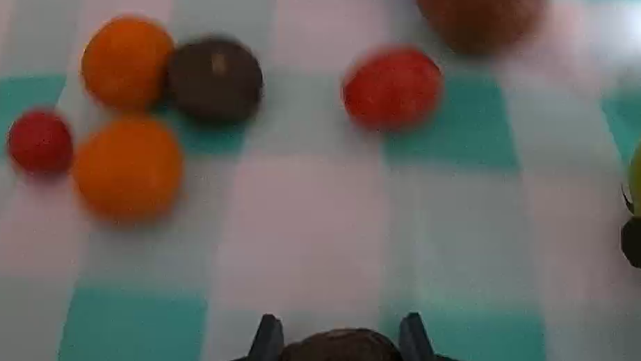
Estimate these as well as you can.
<question>Would the right arm have the shorter reach to the round orange fruit at x=126, y=171, if arms stood at the photo's left and right edges?</question>
<answer>no</answer>
<question>Sweeping your gaze up the frame from its lower edge, which would you notice first, the round orange fruit at x=126, y=171 or the small round red fruit at x=393, y=90?</question>
<answer>the round orange fruit</answer>
<question>If a plate must go to the right of both the small round red fruit at x=393, y=90 and the round orange fruit at x=126, y=171 in the image, which one must it go beside, the small round red fruit at x=393, y=90 or the round orange fruit at x=126, y=171?</question>
<answer>the small round red fruit</answer>
<question>If you spun the picture half a turn, which of the round orange fruit at x=126, y=171 or the small round red fruit at x=393, y=90 would sit higher in the frame?</question>
<answer>the round orange fruit</answer>
